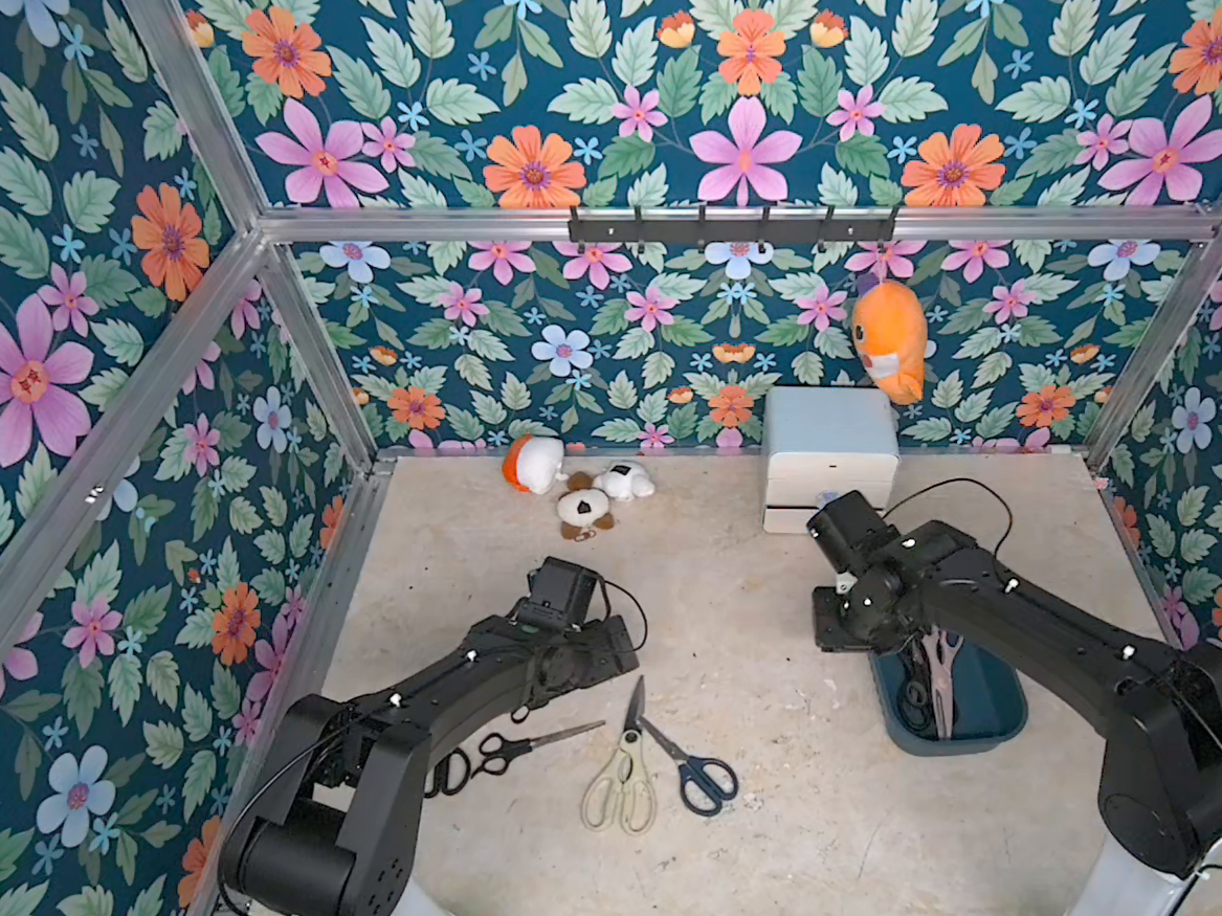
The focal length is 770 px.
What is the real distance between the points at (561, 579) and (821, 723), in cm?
39.4
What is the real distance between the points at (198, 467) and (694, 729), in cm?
65.5
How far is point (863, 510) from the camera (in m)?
0.73
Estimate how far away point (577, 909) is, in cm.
81.1
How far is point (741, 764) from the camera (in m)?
0.91
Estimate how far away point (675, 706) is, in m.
0.96
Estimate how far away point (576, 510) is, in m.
1.11
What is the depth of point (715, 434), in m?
1.25
